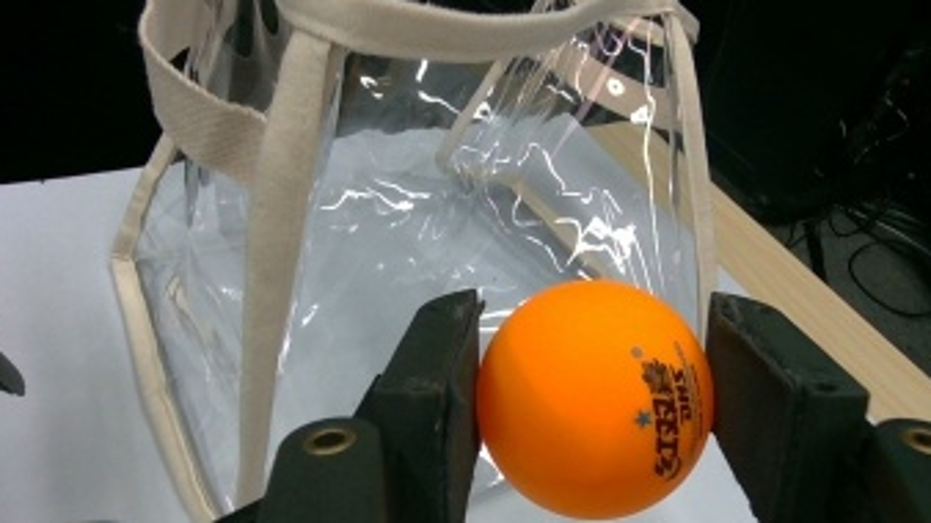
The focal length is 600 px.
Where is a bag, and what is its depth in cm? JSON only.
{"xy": [417, 150], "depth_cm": 40.9}
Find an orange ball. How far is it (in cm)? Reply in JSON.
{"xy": [596, 400], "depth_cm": 7.6}
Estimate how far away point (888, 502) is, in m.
0.060
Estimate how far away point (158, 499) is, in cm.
24.3
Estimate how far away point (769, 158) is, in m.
1.585
